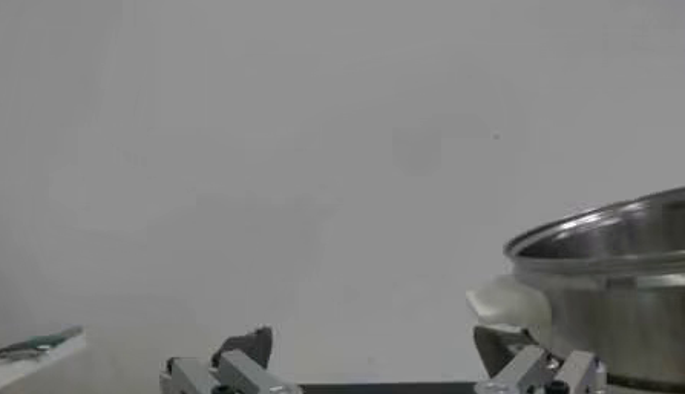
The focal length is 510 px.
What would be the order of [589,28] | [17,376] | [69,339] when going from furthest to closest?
[589,28] > [69,339] > [17,376]

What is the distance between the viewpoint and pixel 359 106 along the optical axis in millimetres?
689

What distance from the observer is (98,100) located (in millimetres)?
719

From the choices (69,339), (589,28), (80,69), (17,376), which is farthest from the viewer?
(80,69)

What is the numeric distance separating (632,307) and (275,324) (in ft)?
1.71

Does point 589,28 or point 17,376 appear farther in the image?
point 589,28

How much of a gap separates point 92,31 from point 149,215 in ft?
0.89

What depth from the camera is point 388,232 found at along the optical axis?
68.8 centimetres

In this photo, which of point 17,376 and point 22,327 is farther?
point 22,327

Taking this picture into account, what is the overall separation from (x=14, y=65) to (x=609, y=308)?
0.81 meters

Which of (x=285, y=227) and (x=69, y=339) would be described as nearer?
(x=69, y=339)

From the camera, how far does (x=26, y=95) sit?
728 mm

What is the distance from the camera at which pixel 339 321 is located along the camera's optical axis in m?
0.69

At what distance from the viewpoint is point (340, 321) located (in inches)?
27.34

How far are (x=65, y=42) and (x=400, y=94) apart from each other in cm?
48.1

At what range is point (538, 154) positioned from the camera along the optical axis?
670mm

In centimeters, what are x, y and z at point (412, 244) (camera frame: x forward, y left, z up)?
(68.5, -9.6, -6.5)

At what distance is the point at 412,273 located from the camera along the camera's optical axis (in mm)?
686

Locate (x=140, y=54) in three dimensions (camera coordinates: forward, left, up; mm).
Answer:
(714, 283, 199)

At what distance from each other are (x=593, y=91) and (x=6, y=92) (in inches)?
32.20

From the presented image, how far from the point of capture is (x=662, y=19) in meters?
0.66

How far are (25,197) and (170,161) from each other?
225 mm

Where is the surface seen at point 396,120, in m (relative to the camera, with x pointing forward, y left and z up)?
(0.685, -0.073, 0.103)
